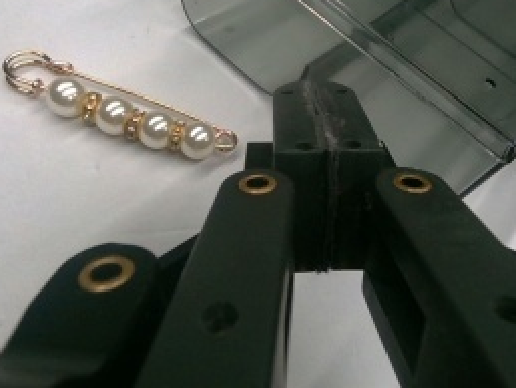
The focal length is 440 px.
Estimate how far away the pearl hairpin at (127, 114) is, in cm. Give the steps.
Physical size ≈ 7.1 cm
Edges: (5, 64), (211, 150)
Apparent size = √((211 − 5)² + (150 − 64)²) = 223 px
Depth = focal length × physical size / apparent size = 440 × 7.1 / 223 = 14.0 cm
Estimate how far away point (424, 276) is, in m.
0.058
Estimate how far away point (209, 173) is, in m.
0.137
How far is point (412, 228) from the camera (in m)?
0.064
